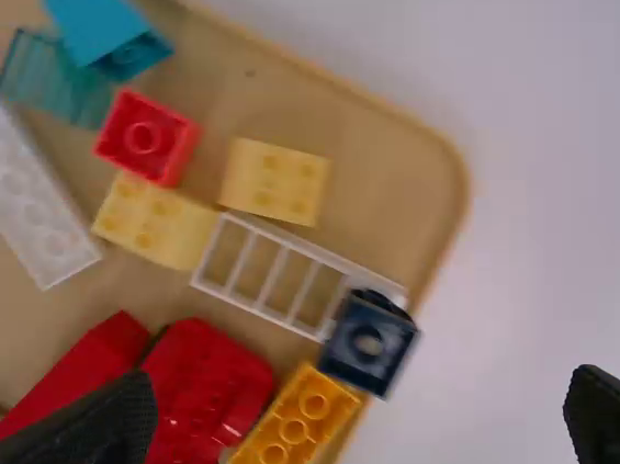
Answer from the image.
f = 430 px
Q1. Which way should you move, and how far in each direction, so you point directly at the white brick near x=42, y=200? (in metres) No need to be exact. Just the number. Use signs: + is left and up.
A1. (+0.15, +0.00)

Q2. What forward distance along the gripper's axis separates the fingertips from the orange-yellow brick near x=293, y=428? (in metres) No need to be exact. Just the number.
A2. 0.07

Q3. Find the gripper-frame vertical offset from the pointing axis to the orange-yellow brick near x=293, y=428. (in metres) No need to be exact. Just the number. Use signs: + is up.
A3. -0.10

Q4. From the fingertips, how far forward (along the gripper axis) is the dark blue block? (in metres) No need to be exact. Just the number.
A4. 0.07

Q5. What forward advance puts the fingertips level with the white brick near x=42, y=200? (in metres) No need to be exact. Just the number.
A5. 0.12

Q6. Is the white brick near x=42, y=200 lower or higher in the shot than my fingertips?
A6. higher

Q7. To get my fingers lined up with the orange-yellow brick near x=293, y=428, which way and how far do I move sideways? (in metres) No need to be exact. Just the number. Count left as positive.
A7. +0.03

